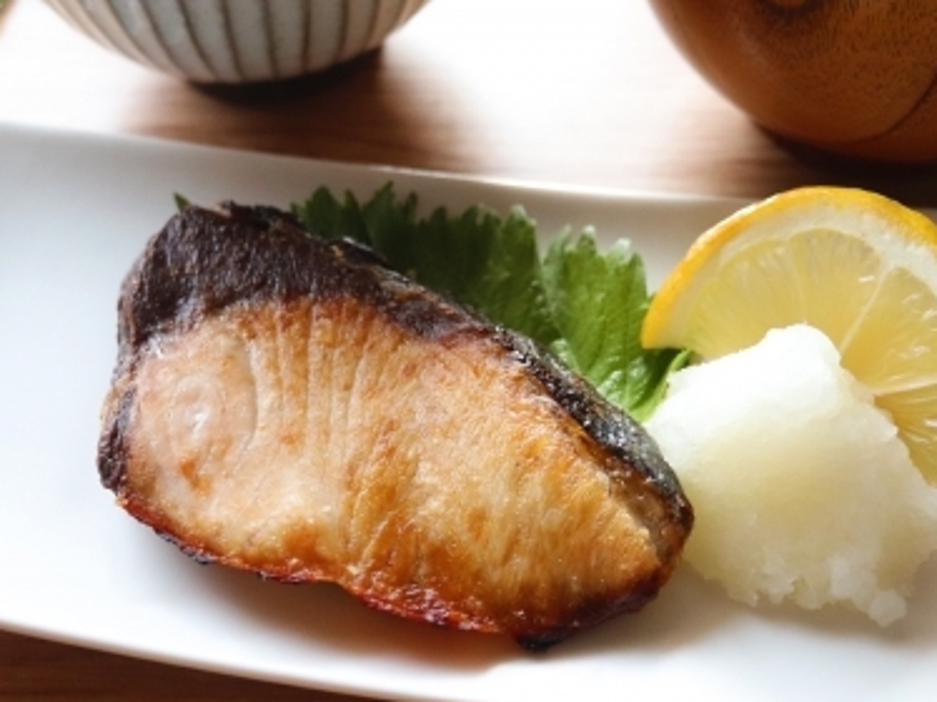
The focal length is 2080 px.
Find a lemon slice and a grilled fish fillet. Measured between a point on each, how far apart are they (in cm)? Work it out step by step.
Lemon slice: at (873, 327), depth ≈ 34.4 cm
Grilled fish fillet: at (374, 437), depth ≈ 33.3 cm
Difference across the image ≈ 8.4 cm
Depth difference = 34.4 - 33.3 = 1.1 cm
Total distance = √(difference across the image² + depth difference²) = √(8.4² + 1.1²) = 8.5 cm
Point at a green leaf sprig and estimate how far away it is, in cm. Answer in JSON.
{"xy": [519, 282], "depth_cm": 37.2}
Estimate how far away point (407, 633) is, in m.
0.322
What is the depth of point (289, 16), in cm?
39.2
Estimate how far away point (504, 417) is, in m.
0.329
